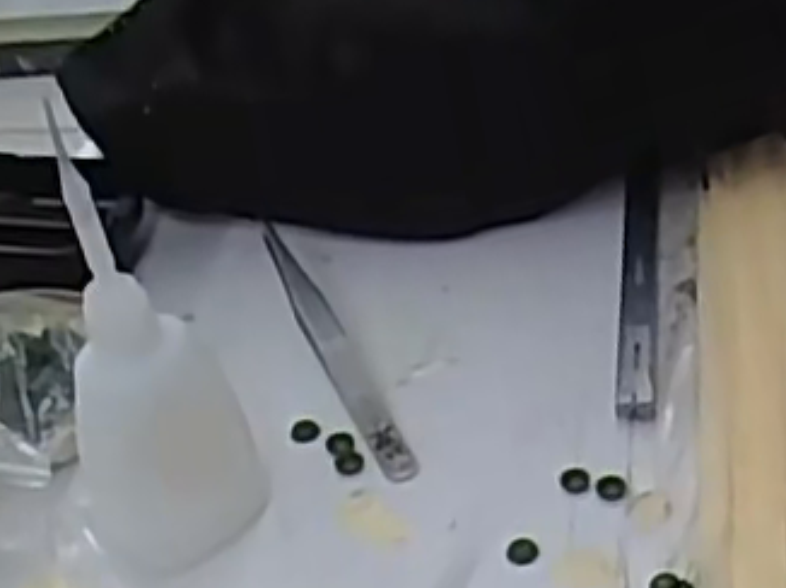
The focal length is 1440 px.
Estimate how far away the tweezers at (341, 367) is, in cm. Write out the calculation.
Edge pixels: (264, 223), (408, 480)
Real size across the line of sight ≈ 9.1 cm
Apparent size = sqrt((408 - 264)^2 + (480 - 223)^2) = 295 px
Distance = focal length * real size / apparent size = 1440 * 9.1 / 295 = 44.4 cm
